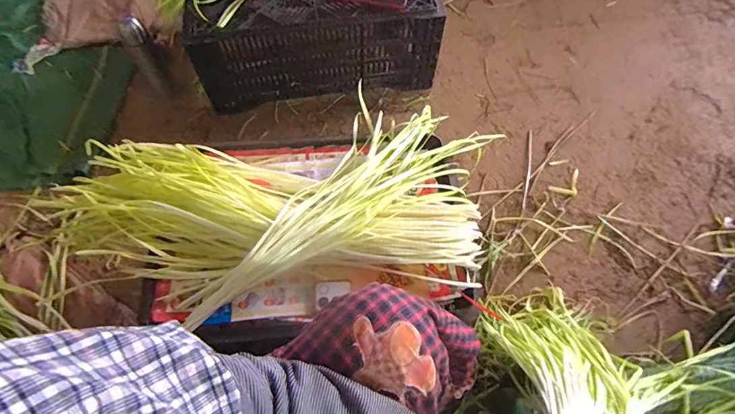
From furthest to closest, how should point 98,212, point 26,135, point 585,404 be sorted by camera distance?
point 26,135, point 98,212, point 585,404

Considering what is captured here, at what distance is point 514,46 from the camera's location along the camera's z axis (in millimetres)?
1231

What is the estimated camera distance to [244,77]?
1.023m

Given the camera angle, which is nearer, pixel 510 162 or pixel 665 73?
pixel 510 162

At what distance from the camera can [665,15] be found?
1.333m

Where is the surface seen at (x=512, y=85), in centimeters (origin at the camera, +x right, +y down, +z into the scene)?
(41.3, -34.8, 114.9)

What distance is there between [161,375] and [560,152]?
3.400 ft

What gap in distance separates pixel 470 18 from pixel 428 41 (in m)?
0.385

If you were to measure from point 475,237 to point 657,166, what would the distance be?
0.740 meters

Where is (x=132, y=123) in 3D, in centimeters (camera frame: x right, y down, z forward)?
(-65.9, -23.5, 112.7)

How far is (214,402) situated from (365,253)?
32.9cm

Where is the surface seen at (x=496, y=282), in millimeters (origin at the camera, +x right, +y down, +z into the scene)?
(274, 160, 854)

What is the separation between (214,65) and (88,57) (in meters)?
0.517

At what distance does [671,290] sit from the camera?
2.829ft

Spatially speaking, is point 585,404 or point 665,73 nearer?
point 585,404

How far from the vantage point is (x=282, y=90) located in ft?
3.494

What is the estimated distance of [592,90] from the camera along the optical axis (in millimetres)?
1137

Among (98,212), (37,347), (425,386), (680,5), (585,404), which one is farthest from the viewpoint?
(680,5)

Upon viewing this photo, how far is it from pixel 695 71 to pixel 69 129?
184.2cm

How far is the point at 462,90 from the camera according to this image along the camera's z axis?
1135mm

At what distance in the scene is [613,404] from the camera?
1.601 ft

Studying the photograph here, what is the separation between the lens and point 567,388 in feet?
1.538
